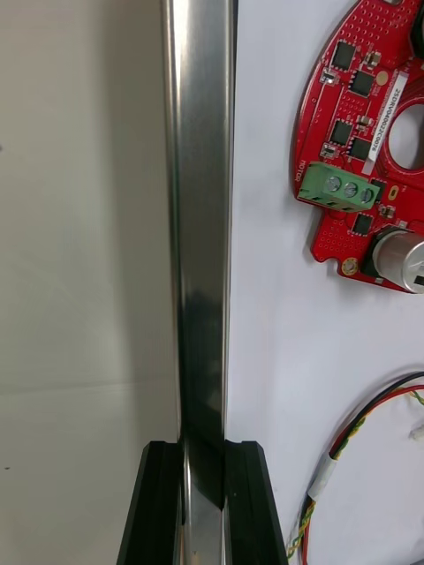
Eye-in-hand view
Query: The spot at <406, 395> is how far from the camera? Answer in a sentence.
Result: Seen from the camera, the spot at <406, 395> lies at a depth of 17.6 cm.
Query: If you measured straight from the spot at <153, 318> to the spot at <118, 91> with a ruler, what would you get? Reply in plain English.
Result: Straight-line distance, the spot at <153, 318> to the spot at <118, 91>: 7.5 cm.
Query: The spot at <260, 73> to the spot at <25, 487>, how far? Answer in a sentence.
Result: Going straight from the spot at <260, 73> to the spot at <25, 487> covers 18.0 cm.
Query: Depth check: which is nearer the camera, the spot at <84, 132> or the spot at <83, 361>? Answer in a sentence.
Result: Between the spot at <84, 132> and the spot at <83, 361>, the one that comes first in depth is the spot at <84, 132>.
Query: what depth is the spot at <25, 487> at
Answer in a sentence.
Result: Seen from the camera, the spot at <25, 487> lies at a depth of 14.4 cm.
